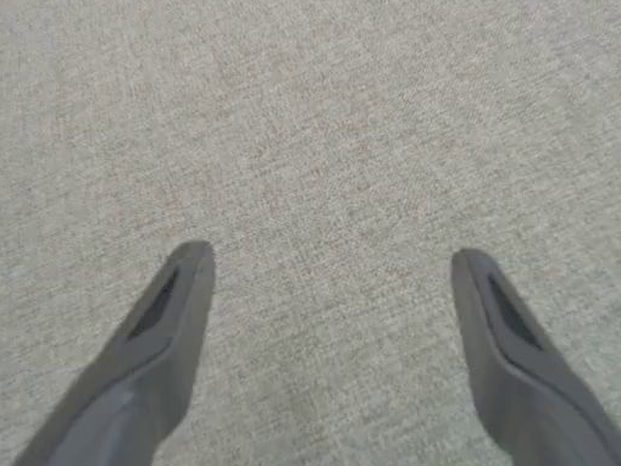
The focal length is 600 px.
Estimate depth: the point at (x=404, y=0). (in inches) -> 6.9
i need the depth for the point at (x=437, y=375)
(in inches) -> 4.7
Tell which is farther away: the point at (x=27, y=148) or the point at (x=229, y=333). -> point at (x=27, y=148)
